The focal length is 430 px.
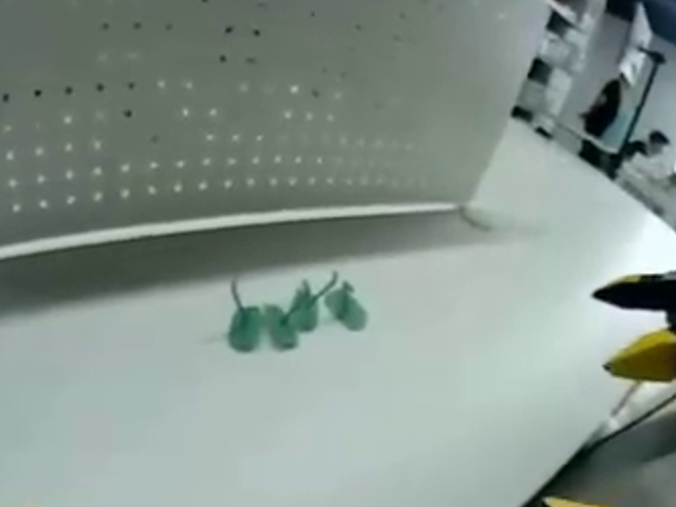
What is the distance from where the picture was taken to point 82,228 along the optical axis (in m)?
0.351

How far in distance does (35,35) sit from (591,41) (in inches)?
206.88

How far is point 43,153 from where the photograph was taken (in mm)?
289

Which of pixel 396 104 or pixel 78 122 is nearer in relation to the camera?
pixel 78 122

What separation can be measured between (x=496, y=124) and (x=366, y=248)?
304 mm

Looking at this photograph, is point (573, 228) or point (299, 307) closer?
point (299, 307)

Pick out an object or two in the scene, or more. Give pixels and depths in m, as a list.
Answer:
- upright white perforated mounting plate [181, 39]: 0.305 m
- white table [141, 465]: 0.217 m

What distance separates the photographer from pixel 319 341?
1.149 feet

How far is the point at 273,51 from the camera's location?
0.357 meters

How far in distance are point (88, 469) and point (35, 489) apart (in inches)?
1.47

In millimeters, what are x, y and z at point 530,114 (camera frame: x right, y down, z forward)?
(1949, -1435, 3892)

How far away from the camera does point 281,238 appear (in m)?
0.459

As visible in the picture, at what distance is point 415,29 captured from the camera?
422 mm

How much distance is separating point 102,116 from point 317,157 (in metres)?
0.230

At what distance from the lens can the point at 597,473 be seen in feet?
1.026

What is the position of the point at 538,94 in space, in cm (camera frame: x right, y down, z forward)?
(202.8, -163.7, 379.8)

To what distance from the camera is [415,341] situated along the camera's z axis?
15.22 inches
